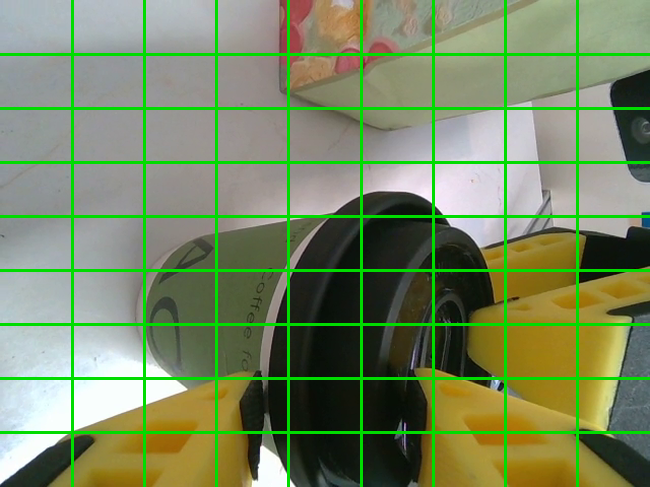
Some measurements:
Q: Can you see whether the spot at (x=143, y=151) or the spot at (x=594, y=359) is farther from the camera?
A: spot at (x=143, y=151)
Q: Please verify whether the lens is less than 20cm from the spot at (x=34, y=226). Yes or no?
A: Yes
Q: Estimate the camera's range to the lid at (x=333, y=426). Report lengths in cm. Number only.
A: 8.2
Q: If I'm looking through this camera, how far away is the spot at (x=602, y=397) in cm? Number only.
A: 9.9
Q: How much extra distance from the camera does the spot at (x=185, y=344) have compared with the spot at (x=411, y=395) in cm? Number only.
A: 4.0
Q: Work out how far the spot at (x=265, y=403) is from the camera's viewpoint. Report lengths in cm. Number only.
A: 9.2
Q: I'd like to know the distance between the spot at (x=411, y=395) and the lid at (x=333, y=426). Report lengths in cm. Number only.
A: 1.8
